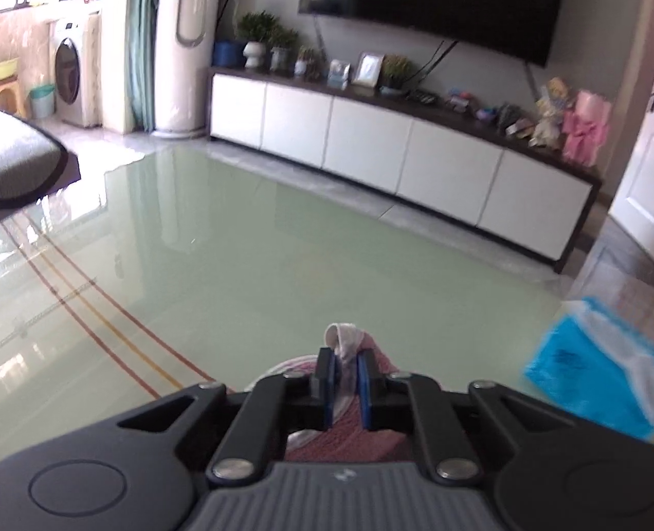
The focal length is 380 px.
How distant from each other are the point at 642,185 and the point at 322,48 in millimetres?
2101

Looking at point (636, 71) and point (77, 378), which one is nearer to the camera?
point (77, 378)

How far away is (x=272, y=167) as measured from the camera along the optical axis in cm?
185.3

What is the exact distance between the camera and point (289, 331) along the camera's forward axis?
0.313 metres

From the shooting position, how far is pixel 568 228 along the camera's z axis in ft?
4.124

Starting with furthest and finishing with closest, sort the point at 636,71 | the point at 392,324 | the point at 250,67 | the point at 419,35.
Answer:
the point at 250,67, the point at 419,35, the point at 636,71, the point at 392,324

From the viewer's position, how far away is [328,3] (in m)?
1.558

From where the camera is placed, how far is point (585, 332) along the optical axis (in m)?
0.255

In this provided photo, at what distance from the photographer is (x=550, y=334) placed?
27.2 cm

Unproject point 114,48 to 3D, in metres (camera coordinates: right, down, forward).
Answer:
(-1.310, -1.320, 1.796)

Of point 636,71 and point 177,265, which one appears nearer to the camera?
point 177,265

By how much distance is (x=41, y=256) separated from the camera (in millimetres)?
343

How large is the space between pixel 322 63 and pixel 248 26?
0.496 metres

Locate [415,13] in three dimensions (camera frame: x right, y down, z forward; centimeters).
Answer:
(37.1, -110.6, 137.8)

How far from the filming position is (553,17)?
107.0cm

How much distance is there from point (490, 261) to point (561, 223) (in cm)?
32.6

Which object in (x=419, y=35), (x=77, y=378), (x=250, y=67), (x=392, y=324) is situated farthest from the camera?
(x=250, y=67)

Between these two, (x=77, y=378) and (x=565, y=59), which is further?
(x=565, y=59)

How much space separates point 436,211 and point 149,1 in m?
1.961

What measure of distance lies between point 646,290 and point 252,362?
1947 millimetres

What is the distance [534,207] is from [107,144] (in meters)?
2.247

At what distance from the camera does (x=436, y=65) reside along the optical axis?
61.25 inches

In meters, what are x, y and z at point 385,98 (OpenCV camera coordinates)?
(0.242, -0.712, 1.514)
